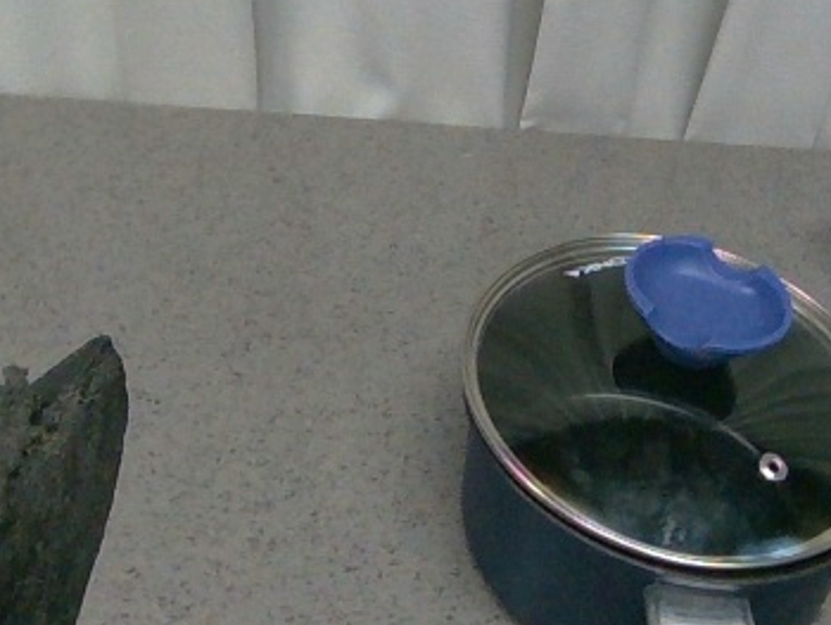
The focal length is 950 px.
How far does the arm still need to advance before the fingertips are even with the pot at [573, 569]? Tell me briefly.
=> Along the tool axis, the pot at [573, 569] sits beyond the tool tip by 141 mm.
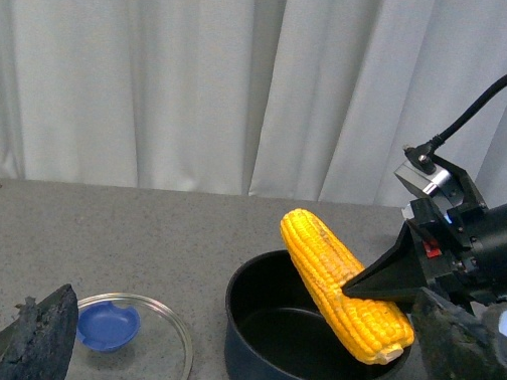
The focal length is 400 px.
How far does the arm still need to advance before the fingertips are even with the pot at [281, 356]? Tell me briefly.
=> Along the tool axis, the pot at [281, 356] sits beyond the tool tip by 216 mm.
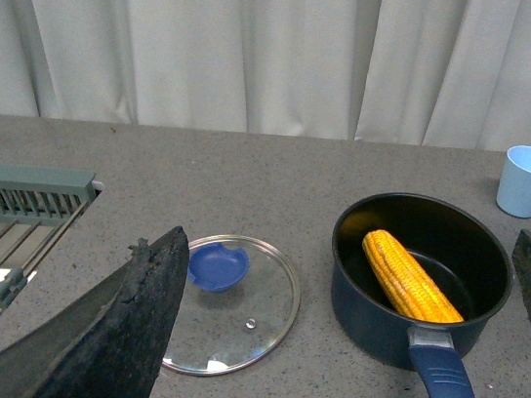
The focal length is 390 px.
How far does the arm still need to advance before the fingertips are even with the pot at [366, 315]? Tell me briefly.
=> Along the tool axis, the pot at [366, 315] sits beyond the tool tip by 148 mm.
